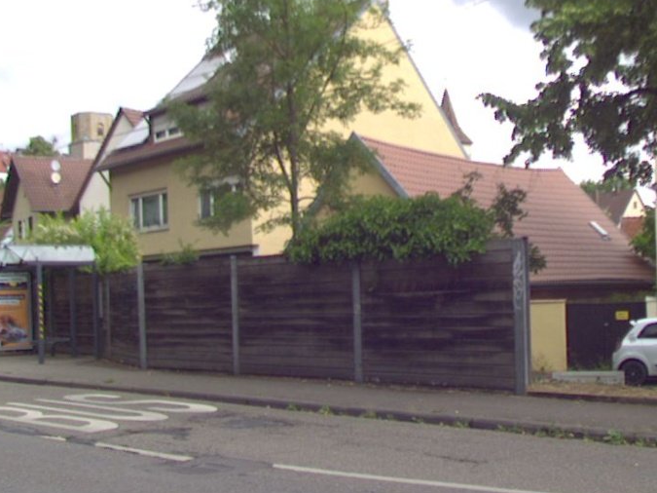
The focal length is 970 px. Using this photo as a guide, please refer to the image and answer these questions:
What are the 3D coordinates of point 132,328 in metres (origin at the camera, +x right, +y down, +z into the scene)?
(-4.06, 1.66, 20.04)

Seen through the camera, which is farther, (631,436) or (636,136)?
(636,136)

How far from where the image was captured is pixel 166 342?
1879cm

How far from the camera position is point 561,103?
15018mm

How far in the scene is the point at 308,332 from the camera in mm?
15905

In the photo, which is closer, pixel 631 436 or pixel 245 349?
pixel 631 436

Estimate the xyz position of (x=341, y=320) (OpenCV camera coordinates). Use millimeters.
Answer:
(193, 1145, 15336)

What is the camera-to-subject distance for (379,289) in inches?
580

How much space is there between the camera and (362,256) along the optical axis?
14.9 metres

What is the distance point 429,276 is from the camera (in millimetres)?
14079

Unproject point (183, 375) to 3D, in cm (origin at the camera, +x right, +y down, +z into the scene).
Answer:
(-275, 237, 1827)

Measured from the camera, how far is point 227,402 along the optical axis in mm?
14090

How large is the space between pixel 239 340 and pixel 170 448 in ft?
21.7

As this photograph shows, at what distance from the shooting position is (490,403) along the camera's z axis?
12.4 m

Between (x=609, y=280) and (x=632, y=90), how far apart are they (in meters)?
15.3

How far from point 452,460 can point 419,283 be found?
17.3 feet

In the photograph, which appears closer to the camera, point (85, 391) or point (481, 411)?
point (481, 411)

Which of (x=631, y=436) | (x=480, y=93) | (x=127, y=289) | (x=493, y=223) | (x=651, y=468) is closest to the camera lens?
(x=651, y=468)

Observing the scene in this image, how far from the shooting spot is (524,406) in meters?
11.9

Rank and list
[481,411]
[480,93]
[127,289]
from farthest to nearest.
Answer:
[127,289], [480,93], [481,411]

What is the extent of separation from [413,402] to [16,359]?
658 inches

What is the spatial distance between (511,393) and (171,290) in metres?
7.96

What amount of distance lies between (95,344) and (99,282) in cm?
176
